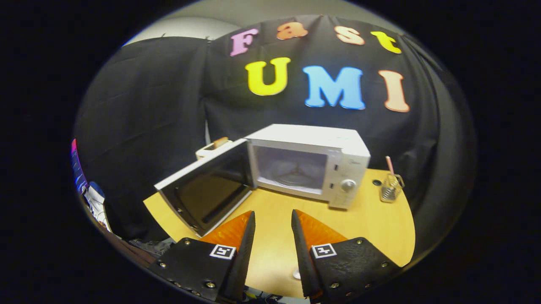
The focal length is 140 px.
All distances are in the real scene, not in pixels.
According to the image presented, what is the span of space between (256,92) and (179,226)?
919mm

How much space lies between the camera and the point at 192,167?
29.6cm

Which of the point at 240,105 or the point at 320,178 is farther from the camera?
the point at 240,105

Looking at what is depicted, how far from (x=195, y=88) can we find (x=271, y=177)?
96.3 centimetres

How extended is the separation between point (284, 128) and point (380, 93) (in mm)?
610

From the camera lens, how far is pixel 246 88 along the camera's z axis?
804mm

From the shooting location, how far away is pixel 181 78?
2.216 feet

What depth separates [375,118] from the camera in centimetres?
58.6

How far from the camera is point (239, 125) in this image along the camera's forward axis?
3.091 ft

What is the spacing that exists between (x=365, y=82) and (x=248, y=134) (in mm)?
852

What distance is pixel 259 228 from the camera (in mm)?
383

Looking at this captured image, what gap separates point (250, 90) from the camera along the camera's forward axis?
31.67 inches

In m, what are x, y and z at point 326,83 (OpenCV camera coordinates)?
(0.291, -0.468, 0.623)

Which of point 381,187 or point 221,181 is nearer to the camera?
point 221,181

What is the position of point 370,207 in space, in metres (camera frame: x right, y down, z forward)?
(0.364, 0.217, 0.395)

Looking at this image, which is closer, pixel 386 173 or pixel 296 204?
pixel 296 204

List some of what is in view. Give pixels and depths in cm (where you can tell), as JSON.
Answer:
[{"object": "glass turntable", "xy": [296, 177]}, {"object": "wooden table", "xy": [372, 223], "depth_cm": 31.9}, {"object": "control knob", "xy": [348, 185], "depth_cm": 35.4}, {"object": "microwave", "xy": [312, 162]}, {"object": "door", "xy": [203, 190], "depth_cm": 33.1}, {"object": "white container", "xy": [210, 148], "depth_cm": 64.5}]

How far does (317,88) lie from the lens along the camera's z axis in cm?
65.5
